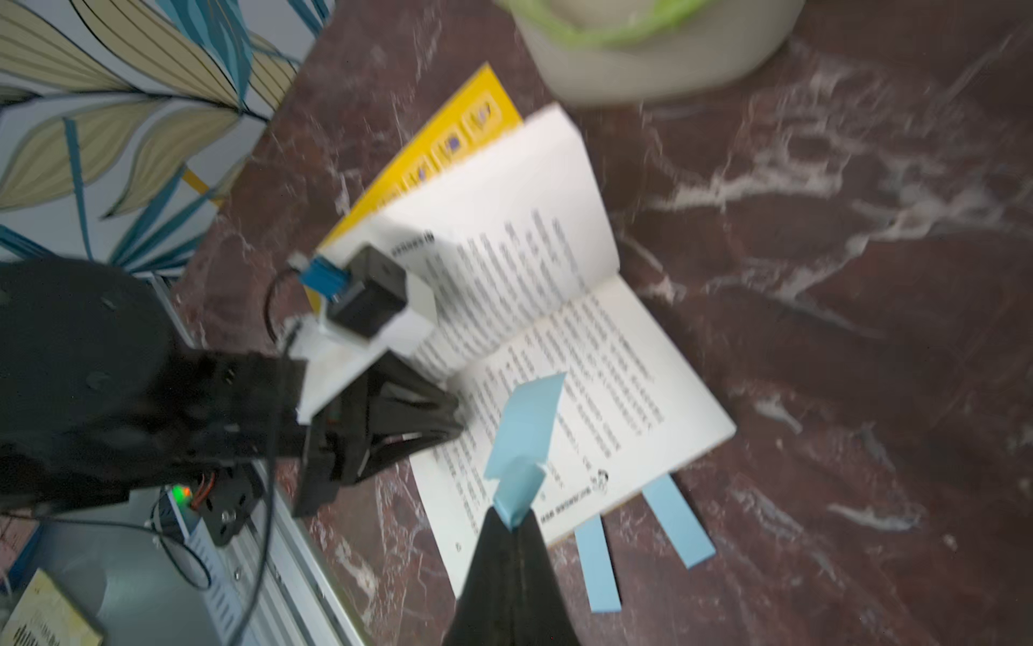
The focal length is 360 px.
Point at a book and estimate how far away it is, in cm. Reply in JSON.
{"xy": [500, 232], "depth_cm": 19.7}
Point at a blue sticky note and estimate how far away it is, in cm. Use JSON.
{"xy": [597, 568], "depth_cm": 23.5}
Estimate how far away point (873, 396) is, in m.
0.199
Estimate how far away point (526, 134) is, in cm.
17.1
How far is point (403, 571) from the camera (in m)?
0.291
